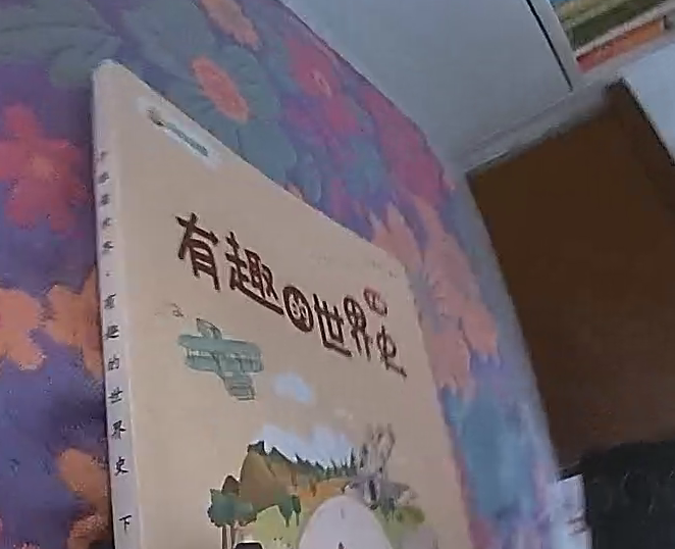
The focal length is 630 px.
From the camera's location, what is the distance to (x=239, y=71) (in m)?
0.267

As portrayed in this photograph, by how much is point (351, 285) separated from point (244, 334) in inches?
3.25

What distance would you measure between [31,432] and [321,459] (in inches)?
3.37

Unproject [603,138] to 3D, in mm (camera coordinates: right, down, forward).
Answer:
(314, -166, 675)

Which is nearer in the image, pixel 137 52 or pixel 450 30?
pixel 137 52

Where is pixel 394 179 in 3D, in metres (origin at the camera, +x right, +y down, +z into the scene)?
(0.037, -0.060, 0.394)

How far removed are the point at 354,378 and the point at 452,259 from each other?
24.6 centimetres

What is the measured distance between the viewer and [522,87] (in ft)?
2.146

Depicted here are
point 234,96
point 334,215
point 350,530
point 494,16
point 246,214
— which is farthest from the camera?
point 494,16

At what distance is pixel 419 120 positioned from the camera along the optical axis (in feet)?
2.196

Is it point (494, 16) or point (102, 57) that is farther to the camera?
point (494, 16)

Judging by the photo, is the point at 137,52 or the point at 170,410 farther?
the point at 137,52

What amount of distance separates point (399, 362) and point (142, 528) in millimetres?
152

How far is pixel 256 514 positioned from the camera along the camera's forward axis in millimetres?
133

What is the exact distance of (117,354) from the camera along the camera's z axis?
123 millimetres

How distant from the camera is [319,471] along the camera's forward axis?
163mm

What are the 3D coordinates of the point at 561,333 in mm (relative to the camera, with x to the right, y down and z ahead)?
(234, 50, 622)

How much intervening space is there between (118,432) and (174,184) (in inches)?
2.93

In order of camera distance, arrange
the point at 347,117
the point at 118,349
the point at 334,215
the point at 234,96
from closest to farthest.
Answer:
1. the point at 118,349
2. the point at 234,96
3. the point at 334,215
4. the point at 347,117

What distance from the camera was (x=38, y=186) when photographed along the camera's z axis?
13.2cm

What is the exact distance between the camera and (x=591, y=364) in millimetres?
594

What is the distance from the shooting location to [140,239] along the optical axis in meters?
0.142

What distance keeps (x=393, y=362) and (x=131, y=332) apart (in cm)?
13.1
